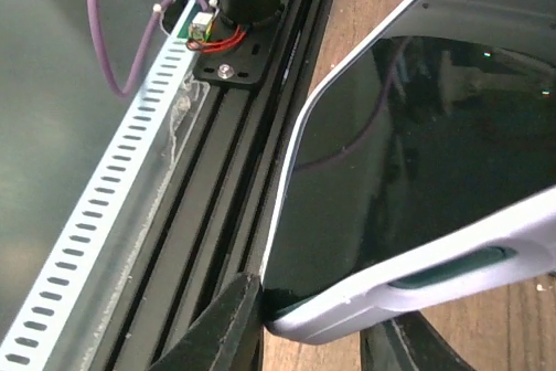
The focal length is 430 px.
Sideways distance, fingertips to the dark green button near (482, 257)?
Right by 23mm
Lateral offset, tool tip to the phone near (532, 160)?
Right by 28mm
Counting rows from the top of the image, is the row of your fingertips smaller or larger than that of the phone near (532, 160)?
Larger
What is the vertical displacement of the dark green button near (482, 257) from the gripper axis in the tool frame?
Up by 32mm
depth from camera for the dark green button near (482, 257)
59mm
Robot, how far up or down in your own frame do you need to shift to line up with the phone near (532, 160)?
Up by 46mm
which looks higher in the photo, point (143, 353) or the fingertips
The fingertips
